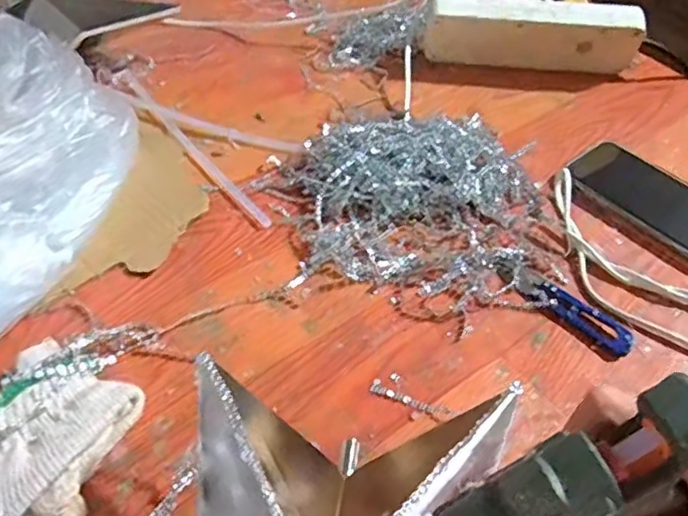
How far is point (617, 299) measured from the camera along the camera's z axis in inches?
17.55

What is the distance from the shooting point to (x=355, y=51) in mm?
694

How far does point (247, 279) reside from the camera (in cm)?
46.7

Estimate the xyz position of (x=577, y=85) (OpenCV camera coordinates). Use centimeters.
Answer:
(26.1, -19.3, 66.5)

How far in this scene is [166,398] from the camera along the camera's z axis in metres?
0.401

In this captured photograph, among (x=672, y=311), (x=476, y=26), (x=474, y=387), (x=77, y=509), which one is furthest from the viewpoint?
(x=476, y=26)

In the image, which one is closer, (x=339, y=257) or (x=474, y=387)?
(x=474, y=387)

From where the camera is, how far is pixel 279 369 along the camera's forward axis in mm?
410

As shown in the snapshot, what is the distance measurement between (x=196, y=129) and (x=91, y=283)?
0.194m

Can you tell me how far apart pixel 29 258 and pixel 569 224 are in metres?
0.399

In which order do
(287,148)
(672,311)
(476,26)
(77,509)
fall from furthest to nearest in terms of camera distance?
(476,26) > (287,148) > (672,311) > (77,509)

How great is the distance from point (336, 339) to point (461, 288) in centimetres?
10.2

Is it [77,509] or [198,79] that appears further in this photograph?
[198,79]

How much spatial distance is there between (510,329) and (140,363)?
25.3 centimetres

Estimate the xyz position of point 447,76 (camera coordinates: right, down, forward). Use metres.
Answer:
(0.114, -0.198, 0.661)

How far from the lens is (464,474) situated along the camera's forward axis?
0.881 feet

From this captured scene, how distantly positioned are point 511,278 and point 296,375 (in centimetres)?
17.9

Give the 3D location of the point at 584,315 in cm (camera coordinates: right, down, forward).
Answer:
(17.6, 4.2, 43.2)

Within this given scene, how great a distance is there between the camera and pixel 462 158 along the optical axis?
524 millimetres

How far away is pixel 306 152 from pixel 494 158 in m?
0.167

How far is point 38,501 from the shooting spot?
1.103 feet

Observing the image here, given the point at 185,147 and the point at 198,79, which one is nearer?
the point at 185,147

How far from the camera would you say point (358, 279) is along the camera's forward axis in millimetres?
465
